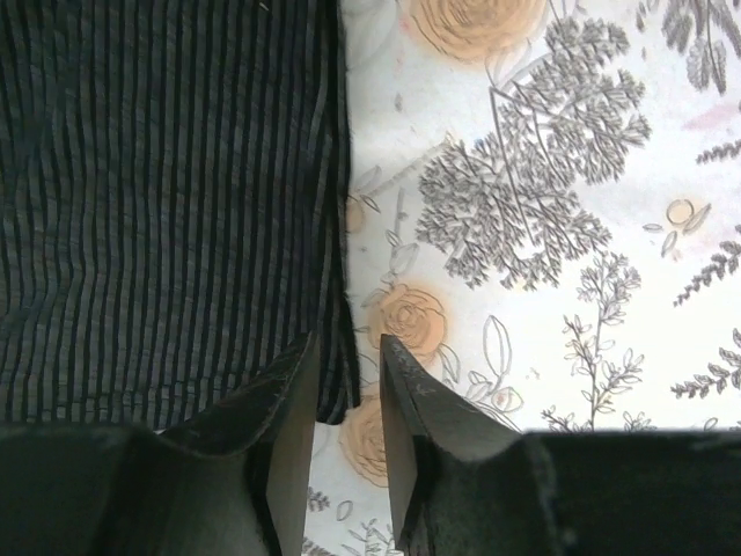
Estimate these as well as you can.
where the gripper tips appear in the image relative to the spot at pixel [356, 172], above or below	below
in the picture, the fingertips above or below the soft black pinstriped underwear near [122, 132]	below
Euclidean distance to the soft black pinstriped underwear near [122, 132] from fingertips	0.109 meters
